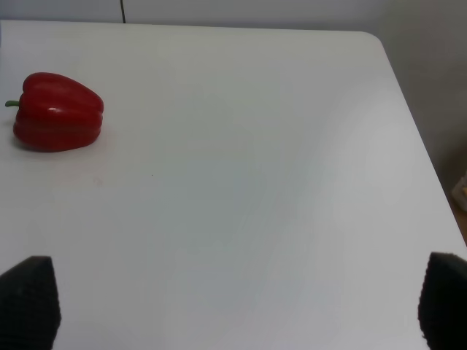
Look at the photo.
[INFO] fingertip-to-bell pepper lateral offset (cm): left by 18.1
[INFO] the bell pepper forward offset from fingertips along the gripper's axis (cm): 34.7
